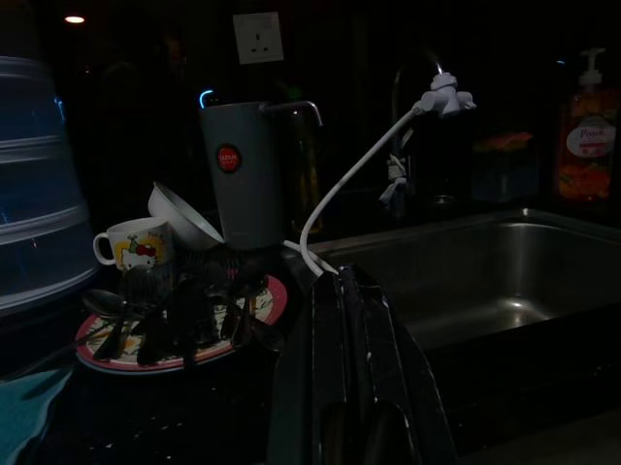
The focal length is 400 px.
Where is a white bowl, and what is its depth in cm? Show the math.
Location: (192, 230)
Edges: (152, 192), (210, 247)
Size in the image = √((210 − 152)² + (247 − 192)²) = 80 px
Real size ≈ 12.3 cm
Depth = focal length × real size ÷ size in the image = 400 × 12.3 ÷ 80 = 61.5 cm
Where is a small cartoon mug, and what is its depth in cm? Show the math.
Location: (141, 241)
Edges: (93, 250), (171, 238)
Size in the image = √((171 − 93)² + (250 − 238)²) = 79 px
Real size ≈ 11.3 cm
Depth = focal length × real size ÷ size in the image = 400 × 11.3 ÷ 79 = 57.2 cm
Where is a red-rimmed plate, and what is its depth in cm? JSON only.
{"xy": [270, 302], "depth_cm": 41.7}
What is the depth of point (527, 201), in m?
0.802
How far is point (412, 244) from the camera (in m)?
0.730
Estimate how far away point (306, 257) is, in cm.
56.3
